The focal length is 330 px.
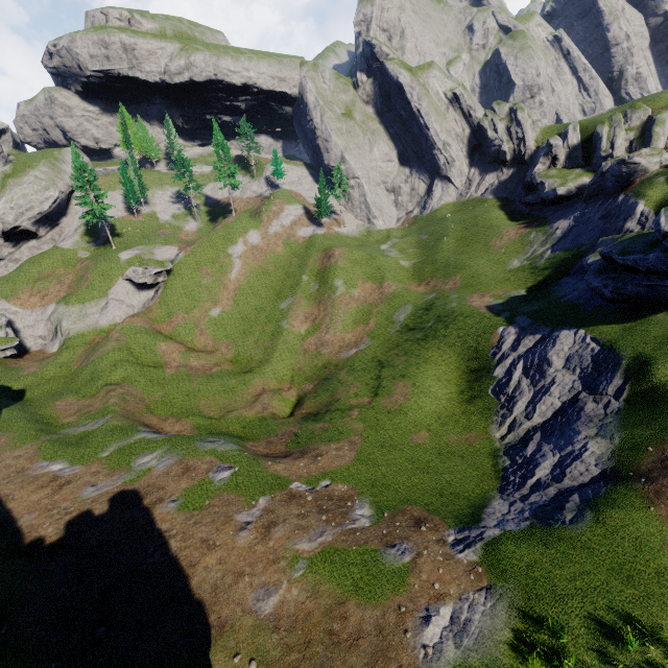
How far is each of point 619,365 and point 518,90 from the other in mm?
79486

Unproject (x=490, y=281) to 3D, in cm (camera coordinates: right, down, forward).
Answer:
(2174, -734, 4653)

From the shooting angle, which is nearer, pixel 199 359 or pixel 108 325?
pixel 199 359

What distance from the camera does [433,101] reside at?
68.0 metres

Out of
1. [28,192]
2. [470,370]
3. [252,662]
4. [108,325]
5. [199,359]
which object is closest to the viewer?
[252,662]

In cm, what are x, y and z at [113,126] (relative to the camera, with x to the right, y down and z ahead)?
(-5077, -4765, 7681)

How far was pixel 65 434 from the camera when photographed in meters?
31.0

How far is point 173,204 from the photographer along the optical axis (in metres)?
73.1

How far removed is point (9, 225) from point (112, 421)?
5114 cm

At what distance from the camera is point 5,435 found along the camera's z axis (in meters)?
30.2

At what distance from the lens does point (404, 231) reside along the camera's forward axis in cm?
6912

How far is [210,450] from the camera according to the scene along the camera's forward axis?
27.0 m

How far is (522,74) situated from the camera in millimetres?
75312

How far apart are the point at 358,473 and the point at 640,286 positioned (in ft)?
90.8

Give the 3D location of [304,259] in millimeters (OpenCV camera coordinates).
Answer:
(-5444, -13658, 61125)

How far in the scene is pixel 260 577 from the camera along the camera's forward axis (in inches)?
676

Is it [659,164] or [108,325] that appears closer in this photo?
[659,164]

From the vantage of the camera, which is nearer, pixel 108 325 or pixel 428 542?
pixel 428 542

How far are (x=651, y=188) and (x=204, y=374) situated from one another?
189ft

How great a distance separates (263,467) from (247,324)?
30620 millimetres

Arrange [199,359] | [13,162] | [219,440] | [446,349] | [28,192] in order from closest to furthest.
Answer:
[219,440]
[446,349]
[199,359]
[28,192]
[13,162]

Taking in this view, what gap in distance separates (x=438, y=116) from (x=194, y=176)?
54.8 metres

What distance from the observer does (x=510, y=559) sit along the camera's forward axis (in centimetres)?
1642
